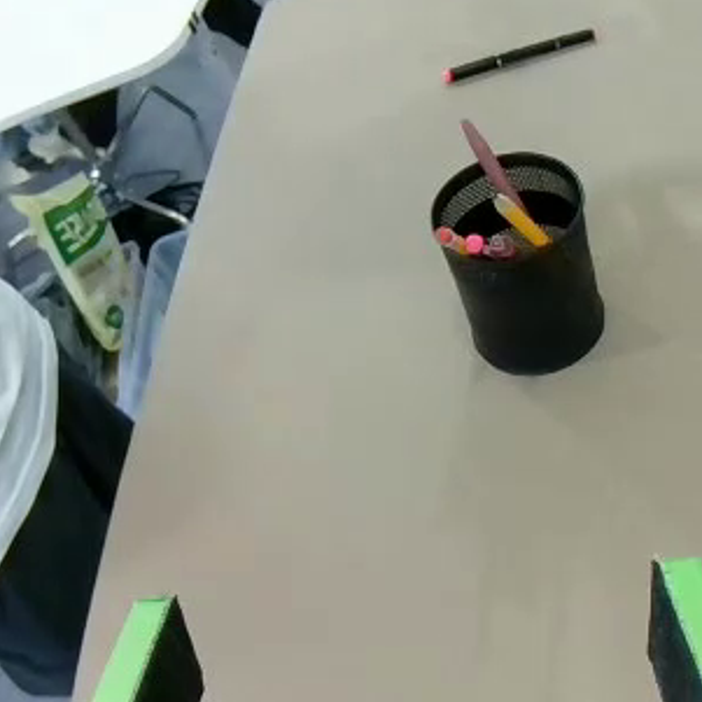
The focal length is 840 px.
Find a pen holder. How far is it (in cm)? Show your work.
Pixel: (535, 311)
Edges: (457, 289), (586, 242)
Size in pixels = √((586 - 457)² + (289 - 242)²) = 137 px
Physical size ≈ 7.3 cm
Distance = focal length · physical size / size in pixels = 840 · 7.3 / 137 = 44.8 cm
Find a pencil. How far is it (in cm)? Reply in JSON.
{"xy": [509, 208], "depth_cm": 41.7}
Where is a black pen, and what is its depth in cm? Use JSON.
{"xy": [586, 33], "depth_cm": 67.0}
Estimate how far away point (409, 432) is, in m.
0.493
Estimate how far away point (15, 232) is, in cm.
266.2
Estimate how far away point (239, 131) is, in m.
0.738
